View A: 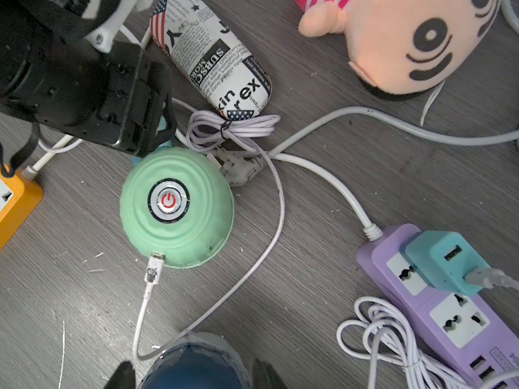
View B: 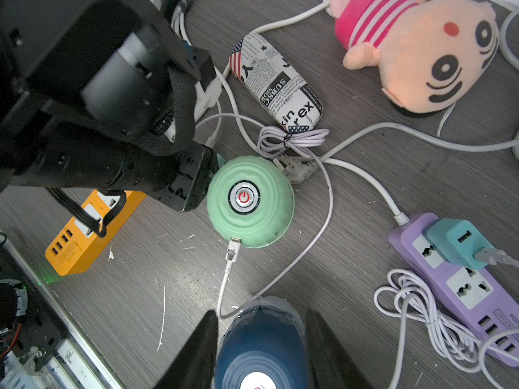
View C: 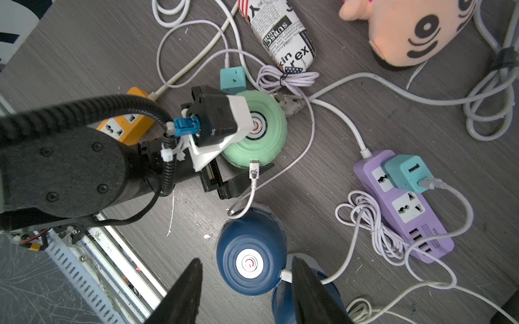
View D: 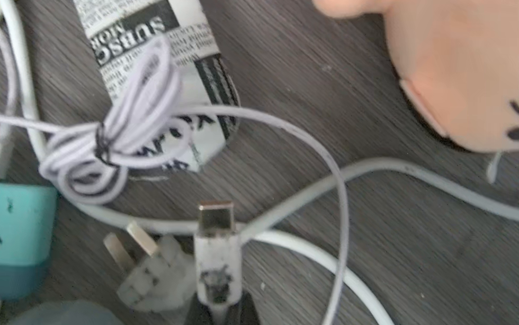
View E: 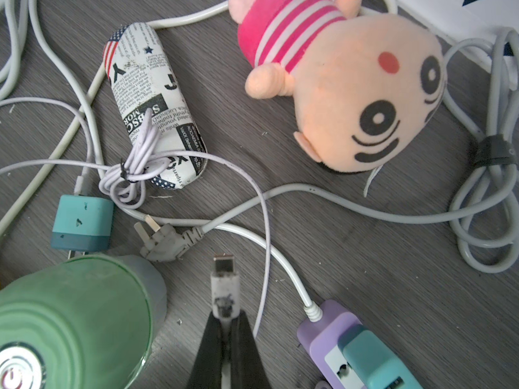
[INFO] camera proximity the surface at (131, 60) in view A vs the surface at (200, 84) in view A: The surface at (131, 60) in view A
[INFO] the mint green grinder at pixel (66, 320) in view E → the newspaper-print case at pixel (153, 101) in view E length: 155 millimetres
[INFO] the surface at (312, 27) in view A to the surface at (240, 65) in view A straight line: 70 millimetres
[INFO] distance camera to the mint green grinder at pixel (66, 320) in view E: 87 millimetres
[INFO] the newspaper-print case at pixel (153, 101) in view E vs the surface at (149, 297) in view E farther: The newspaper-print case at pixel (153, 101) in view E
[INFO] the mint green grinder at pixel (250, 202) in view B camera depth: 188 millimetres
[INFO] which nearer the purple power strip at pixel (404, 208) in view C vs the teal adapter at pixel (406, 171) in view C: The teal adapter
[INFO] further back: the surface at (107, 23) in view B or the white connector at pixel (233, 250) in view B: The white connector at pixel (233, 250) in view B
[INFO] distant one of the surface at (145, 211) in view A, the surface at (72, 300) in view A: The surface at (72, 300) in view A
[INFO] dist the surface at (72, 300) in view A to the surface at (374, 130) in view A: 357 millimetres
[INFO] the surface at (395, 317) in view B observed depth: 256 millimetres
